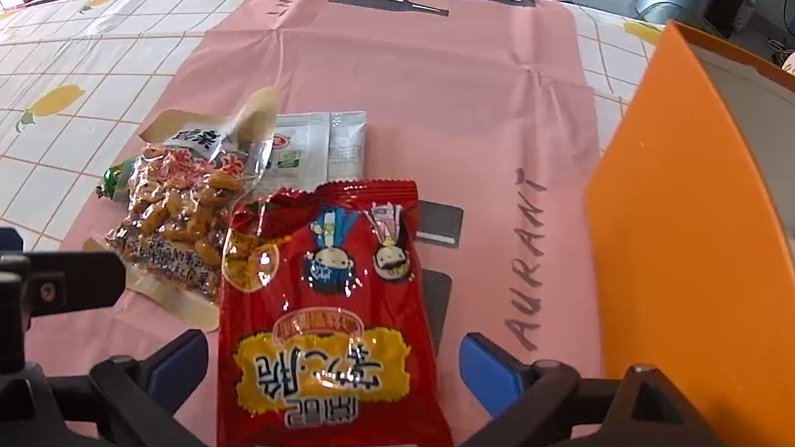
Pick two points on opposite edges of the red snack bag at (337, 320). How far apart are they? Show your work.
Actual span ≈ 7.7 cm
Edge pixels: (220, 320), (426, 321)
Apparent span = √((426 − 220)² + (321 − 320)²) = 206 px
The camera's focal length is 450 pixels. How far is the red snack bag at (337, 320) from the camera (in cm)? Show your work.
Distance from the camera = focal length × actual span / apparent span = 450 × 7.7 / 206 = 16.8 cm
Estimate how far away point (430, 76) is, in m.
0.277
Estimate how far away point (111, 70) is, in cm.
31.2
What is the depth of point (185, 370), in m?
0.105
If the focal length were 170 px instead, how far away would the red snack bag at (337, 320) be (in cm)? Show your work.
Distance from the camera = focal length × actual span / apparent span = 170 × 7.7 / 206 = 6.4 cm
